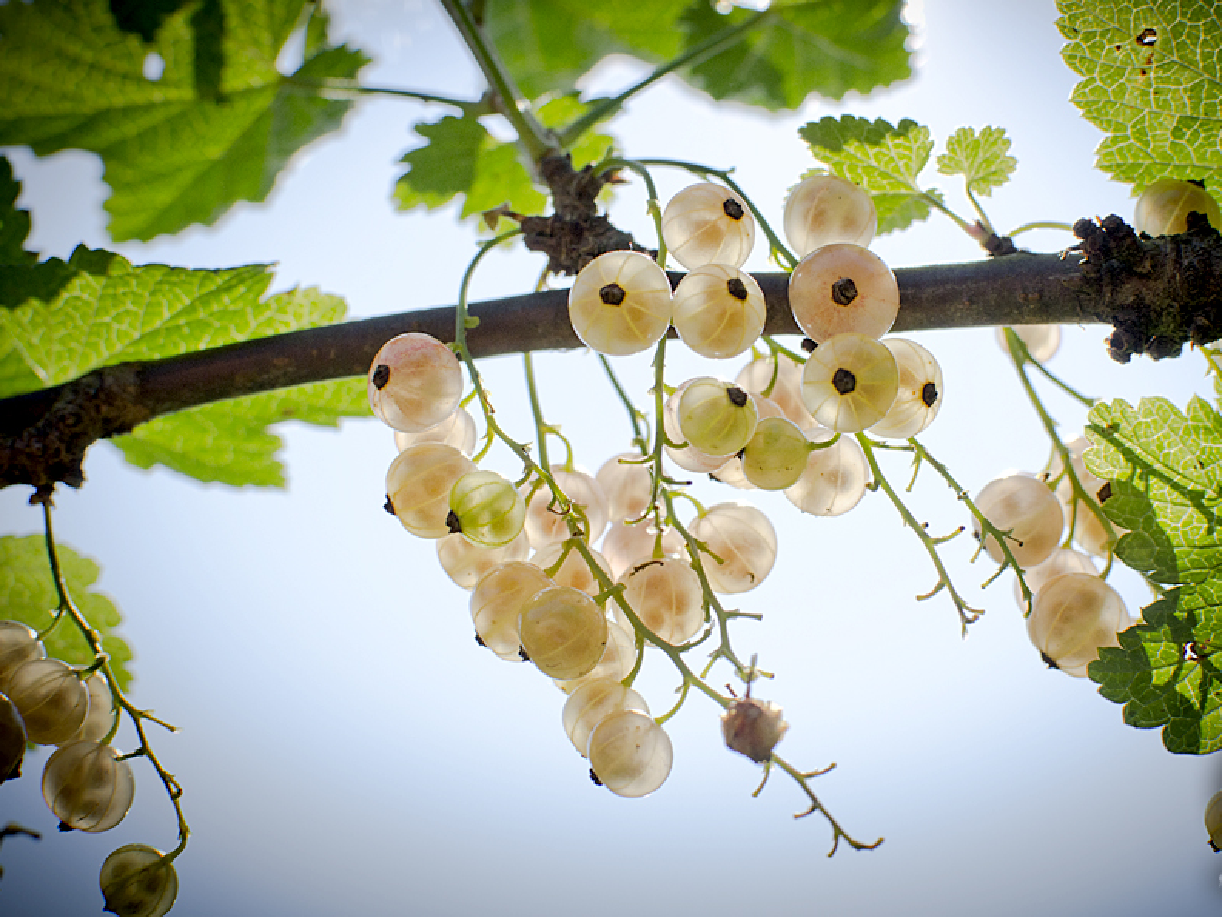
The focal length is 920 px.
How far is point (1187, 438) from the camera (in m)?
0.086
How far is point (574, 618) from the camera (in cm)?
7.2
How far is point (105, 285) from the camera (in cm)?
10.2
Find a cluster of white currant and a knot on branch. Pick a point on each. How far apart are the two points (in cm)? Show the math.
Cluster of white currant: at (697, 433), depth ≈ 7.3 cm
Knot on branch: at (1173, 285), depth ≈ 7.7 cm
Difference in the image plane ≈ 4.2 cm
Depth difference = 7.7 − 7.3 = 0.4 cm
Distance = √(difference in the image plane² + depth difference²) = √(4.2² + 0.4²) = 4.2 cm
